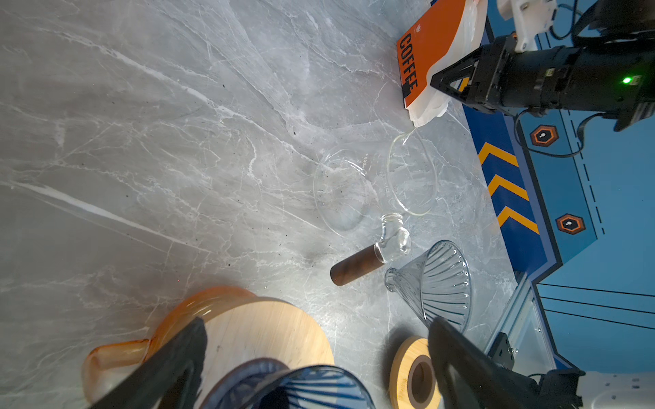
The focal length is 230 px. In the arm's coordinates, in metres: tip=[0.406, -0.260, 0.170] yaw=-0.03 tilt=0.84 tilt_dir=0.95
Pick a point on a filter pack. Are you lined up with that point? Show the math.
Filter pack: pixel (424, 45)
Going straight down, the gripper lands at: (269, 306)
Gap right in the image ~ 0.269 m
Gap up in the image ~ 0.340 m
Image right, in the arm's axes = (cos(yaw), sin(yaw)) = (cos(-0.03), sin(-0.03)) = (1.000, -0.030)
Image up, in the arm's axes = (-sin(yaw), cos(yaw)) = (0.030, 1.000)
Move = gap right * image right + gap up * image up = 0.269 * (1.000, -0.030) + 0.340 * (0.030, 1.000) = (0.279, 0.332) m
Target = tip + move = (0.406, -0.260) + (0.279, 0.332) = (0.685, 0.072) m
Length of the move = sqrt(0.279**2 + 0.332**2) = 0.434 m
Lined up (within 0.02 m)? 0.434 >= 0.02, so no
